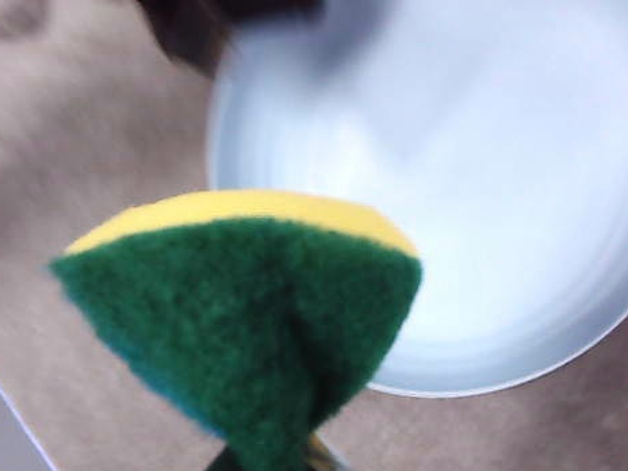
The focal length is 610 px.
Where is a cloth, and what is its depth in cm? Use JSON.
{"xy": [238, 326], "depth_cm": 9.2}
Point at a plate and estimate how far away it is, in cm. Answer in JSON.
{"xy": [509, 176], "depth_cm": 29.3}
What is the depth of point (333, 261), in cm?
9.3
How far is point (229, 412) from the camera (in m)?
0.097
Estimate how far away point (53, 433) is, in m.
0.354
